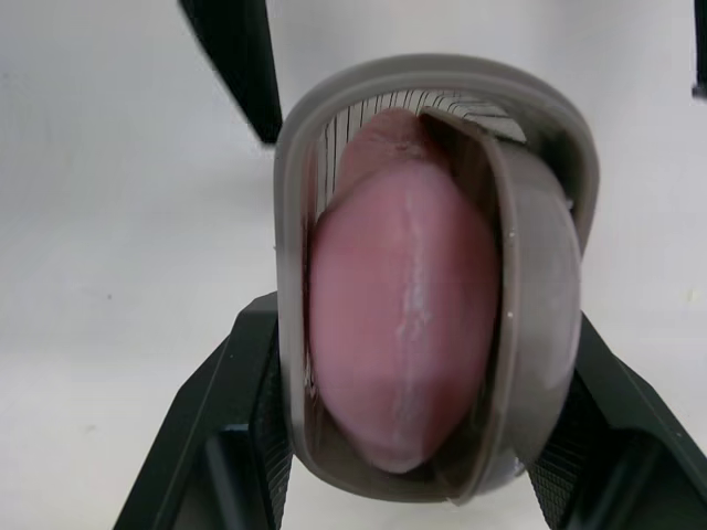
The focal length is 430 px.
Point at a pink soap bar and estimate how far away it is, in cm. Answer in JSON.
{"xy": [404, 320], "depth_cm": 5.5}
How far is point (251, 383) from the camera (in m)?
0.059
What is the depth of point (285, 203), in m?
0.061
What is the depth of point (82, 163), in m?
0.134
